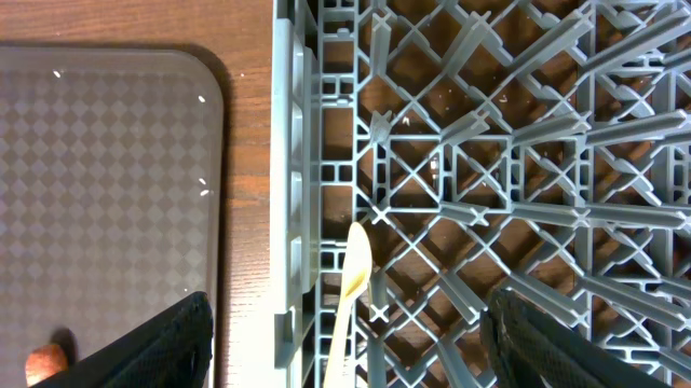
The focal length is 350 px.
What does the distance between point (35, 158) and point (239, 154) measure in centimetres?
18.1

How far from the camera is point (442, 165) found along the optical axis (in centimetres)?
26.4

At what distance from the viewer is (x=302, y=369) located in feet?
0.824

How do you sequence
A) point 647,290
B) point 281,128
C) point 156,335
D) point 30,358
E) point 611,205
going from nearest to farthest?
1. point 156,335
2. point 281,128
3. point 611,205
4. point 647,290
5. point 30,358

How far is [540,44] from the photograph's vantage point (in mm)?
218

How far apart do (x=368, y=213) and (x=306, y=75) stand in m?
0.111

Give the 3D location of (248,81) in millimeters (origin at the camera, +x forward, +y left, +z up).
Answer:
(288, 77, 92)

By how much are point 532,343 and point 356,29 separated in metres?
0.250

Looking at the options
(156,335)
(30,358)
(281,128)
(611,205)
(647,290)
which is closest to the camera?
(156,335)

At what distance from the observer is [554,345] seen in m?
0.069

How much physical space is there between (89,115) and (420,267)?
1.005 feet

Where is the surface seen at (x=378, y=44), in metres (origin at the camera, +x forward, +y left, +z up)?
(0.209, -0.022, 0.088)

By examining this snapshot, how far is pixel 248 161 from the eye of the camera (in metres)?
0.289

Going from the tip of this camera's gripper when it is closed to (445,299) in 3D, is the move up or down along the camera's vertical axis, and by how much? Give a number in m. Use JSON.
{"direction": "down", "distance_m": 0.051}

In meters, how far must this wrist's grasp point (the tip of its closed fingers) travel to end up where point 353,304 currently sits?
0.188

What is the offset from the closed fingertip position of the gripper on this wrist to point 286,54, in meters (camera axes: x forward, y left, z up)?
(0.092, 0.029, 0.109)

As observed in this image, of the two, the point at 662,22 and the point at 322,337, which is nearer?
the point at 662,22

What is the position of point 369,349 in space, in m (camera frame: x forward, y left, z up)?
(0.262, -0.021, -0.118)

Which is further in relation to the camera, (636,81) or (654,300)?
(636,81)

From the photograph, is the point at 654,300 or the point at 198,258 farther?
the point at 198,258

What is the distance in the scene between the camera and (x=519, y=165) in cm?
25.9

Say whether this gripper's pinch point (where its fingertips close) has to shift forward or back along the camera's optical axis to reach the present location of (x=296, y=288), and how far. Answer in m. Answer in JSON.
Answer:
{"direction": "forward", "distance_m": 0.118}

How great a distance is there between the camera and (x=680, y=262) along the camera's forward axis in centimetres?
25.5

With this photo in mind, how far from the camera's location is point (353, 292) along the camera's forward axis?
0.806 feet

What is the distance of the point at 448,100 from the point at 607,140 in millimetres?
110

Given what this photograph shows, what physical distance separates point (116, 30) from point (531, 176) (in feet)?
1.182

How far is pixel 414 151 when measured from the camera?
0.888ft
